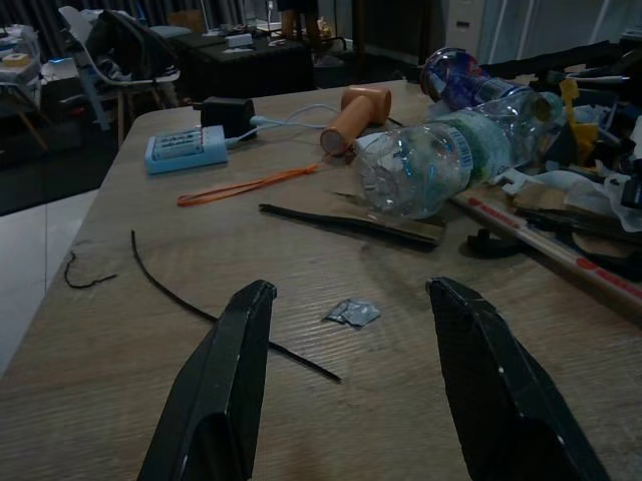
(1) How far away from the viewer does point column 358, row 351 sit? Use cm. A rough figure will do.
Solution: Point column 358, row 351 sits about 22 cm away.
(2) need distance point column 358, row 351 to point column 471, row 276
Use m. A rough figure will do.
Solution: ~0.10 m
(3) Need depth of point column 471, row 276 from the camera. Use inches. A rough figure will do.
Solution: Roughly 10 in from the viewpoint.
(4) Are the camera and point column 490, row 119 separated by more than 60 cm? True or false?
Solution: false
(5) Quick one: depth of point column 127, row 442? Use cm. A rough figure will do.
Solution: 18 cm or so.
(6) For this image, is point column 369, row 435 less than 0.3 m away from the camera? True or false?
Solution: true
